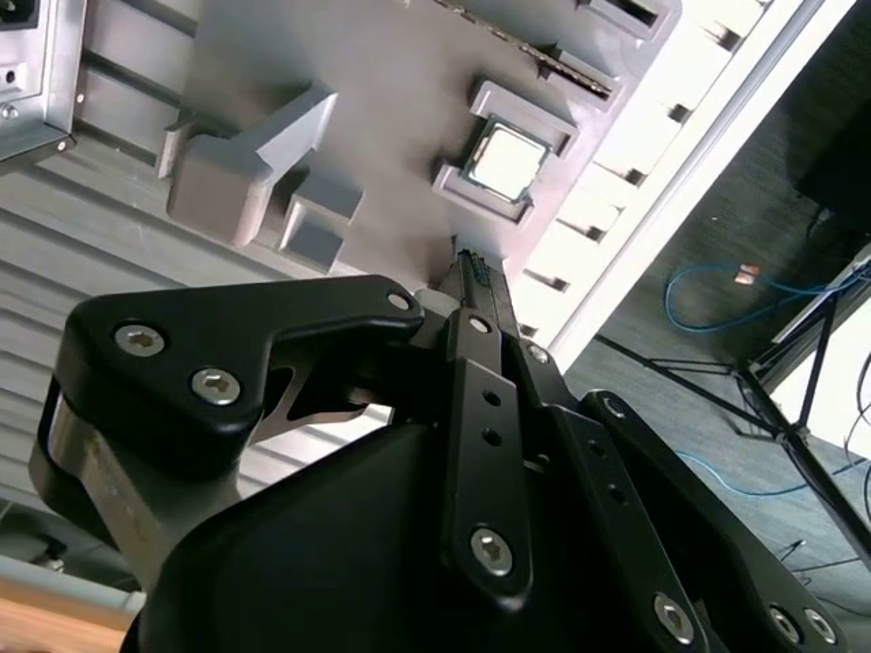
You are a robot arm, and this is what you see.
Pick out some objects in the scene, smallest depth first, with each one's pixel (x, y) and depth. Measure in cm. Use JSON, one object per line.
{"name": "blue cable", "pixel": [862, 275], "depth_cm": 96.8}
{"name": "black metal stand", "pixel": [792, 437], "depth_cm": 103.9}

